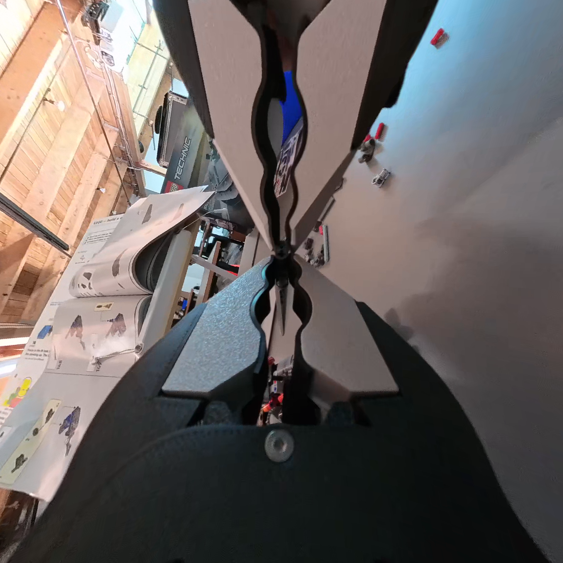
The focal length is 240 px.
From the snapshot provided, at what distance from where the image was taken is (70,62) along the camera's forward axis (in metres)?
3.692

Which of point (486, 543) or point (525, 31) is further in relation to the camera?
point (525, 31)

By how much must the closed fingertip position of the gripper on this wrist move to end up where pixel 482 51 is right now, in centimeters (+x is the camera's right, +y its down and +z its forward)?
(13.9, -14.4, 1.2)

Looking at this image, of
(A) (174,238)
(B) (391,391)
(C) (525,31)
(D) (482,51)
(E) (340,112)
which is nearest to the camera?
(B) (391,391)

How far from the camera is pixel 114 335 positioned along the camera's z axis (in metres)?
0.339

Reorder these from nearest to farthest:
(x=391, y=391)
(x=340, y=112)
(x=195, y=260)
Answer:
(x=391, y=391) < (x=340, y=112) < (x=195, y=260)

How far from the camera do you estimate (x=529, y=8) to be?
0.142m

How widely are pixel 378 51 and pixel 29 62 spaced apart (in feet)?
16.499

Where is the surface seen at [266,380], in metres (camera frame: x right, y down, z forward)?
(-0.005, 0.033, 0.078)

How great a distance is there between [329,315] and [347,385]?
0.029 m

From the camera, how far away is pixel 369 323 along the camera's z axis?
3.33 inches

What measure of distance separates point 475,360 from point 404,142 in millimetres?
188

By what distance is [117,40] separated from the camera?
3.376 meters

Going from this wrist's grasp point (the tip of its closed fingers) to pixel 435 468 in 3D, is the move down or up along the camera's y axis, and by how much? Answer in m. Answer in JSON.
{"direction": "down", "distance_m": 0.052}

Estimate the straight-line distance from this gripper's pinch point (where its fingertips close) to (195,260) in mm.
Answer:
310

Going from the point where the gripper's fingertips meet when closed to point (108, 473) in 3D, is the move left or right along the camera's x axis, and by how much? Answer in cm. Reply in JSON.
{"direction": "left", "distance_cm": 3.6}

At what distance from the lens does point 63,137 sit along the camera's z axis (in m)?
4.024

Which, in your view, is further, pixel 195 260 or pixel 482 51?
pixel 195 260

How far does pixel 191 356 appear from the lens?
0.073 m

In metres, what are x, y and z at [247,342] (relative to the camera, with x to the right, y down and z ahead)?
(-0.011, 0.020, 0.078)

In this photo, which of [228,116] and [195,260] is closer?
[228,116]

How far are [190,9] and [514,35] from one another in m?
0.197

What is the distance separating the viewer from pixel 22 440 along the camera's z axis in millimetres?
312

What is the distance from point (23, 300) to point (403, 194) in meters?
6.269

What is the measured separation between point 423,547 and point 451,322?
0.128 meters

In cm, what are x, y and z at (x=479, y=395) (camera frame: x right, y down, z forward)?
(9.8, 5.6, 11.7)

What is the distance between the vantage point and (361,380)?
6.6 centimetres
